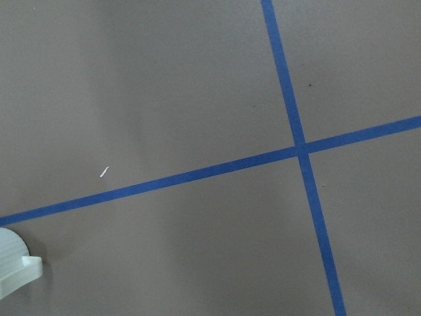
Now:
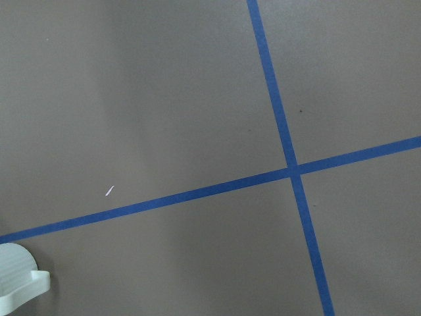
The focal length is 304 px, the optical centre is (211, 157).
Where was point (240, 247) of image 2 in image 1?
[243, 231]
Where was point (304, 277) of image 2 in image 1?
[311, 262]
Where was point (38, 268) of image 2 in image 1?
[29, 254]
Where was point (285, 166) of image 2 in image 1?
[292, 144]
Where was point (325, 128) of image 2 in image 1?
[336, 103]
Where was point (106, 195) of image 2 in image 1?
[100, 176]
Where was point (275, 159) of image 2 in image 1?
[282, 137]
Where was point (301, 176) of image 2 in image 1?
[309, 154]
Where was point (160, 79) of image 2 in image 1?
[157, 51]
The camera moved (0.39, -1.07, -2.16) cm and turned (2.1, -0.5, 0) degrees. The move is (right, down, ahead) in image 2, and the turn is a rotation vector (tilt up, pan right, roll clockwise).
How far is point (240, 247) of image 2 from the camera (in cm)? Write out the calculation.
In image 1: (243, 231)
Lens distortion: small
Corrected for the turn = (243, 231) rotated by (-2.1, 0.5, 0) degrees = (246, 243)
Parallax in x = 246 - 240 = 6 px, too small to triangulate
Estimated depth ≈ 32.0 cm
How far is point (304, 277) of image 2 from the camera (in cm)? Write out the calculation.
In image 1: (311, 262)
Lens distortion: small
Corrected for the turn = (311, 262) rotated by (-2.1, 0.5, 0) degrees = (315, 275)
Parallax in x = 315 - 304 = 11 px
Pixels from centre = 315 - 211 = 104 px
Depth = (focal length * move right - pixels from centre * move ahead) / parallax = (304 * 0.39 - 104 * (-2.16)) / 11 = (118.56 - (-224.64)) / 11 = 343.2 / 11 = 31.2 cm
